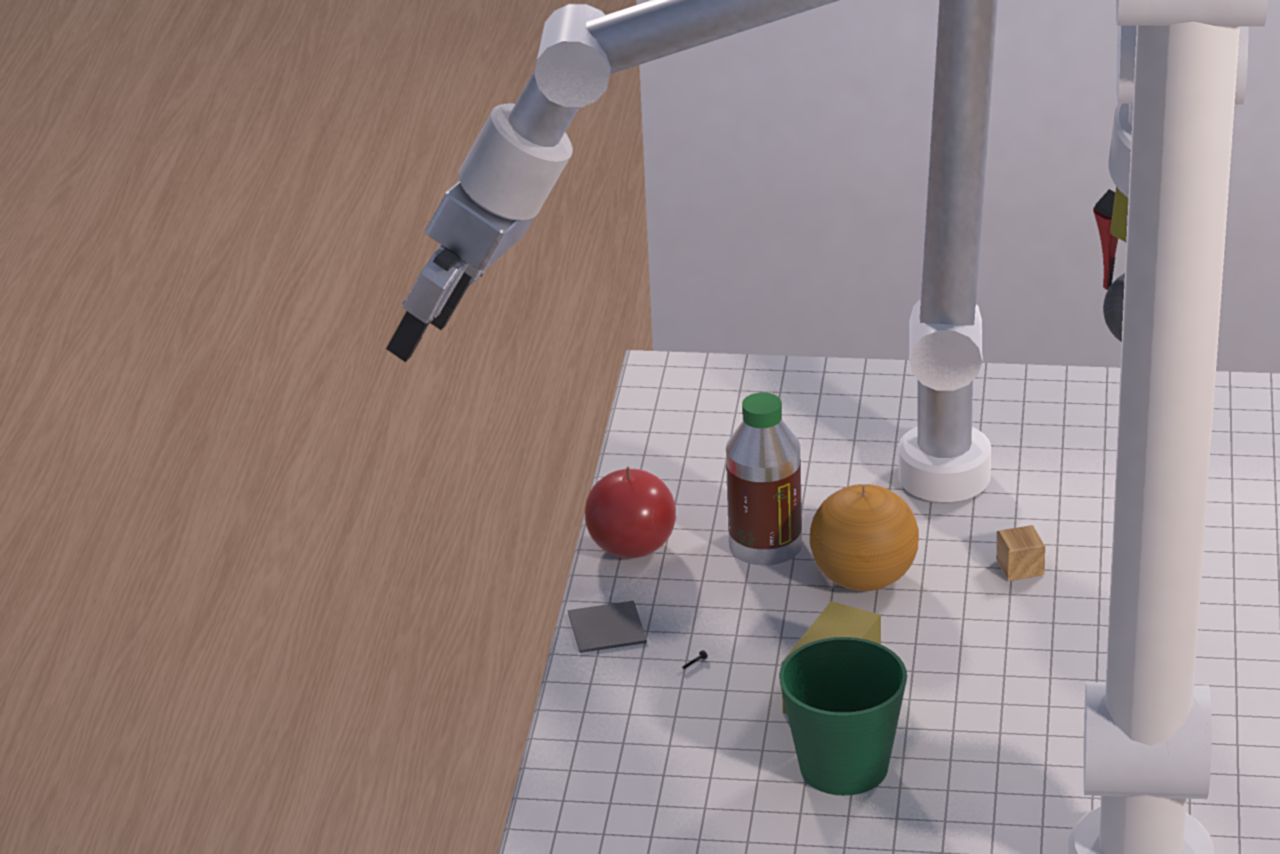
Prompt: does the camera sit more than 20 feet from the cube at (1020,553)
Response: Nope.

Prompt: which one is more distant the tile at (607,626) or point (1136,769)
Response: tile at (607,626)

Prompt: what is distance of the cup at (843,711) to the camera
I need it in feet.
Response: 7.9

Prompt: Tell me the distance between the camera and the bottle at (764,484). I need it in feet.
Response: 8.4

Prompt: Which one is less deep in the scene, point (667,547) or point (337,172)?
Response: point (667,547)

